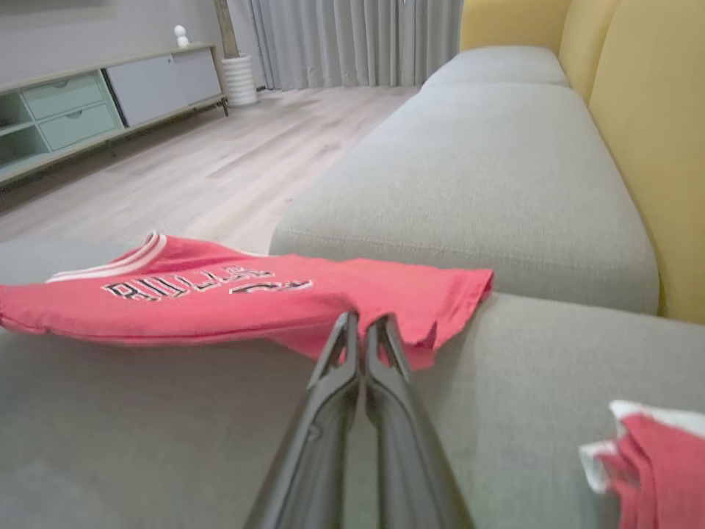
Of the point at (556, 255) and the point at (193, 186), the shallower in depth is the point at (556, 255).
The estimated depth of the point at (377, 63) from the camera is 3.3 metres.
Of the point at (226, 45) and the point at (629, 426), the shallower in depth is the point at (629, 426).
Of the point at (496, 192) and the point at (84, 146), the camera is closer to the point at (496, 192).
